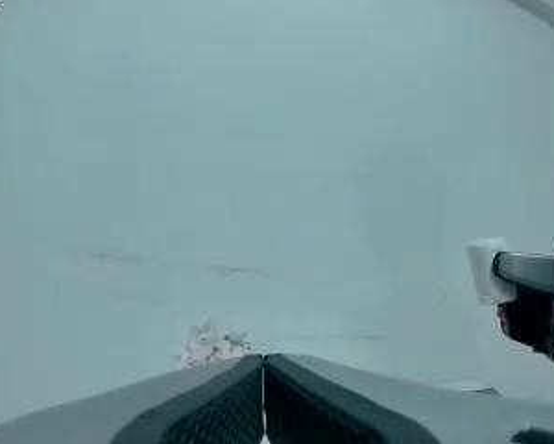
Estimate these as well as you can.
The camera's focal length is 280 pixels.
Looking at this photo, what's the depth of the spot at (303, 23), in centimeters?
Looks like 67.2cm.
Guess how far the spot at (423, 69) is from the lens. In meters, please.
Close to 0.703m.
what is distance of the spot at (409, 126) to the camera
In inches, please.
Maybe 27.4in.
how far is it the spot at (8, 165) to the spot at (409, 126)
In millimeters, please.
roughly 1141mm
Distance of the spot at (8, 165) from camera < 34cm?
No.
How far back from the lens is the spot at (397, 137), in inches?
Depth: 27.3in.
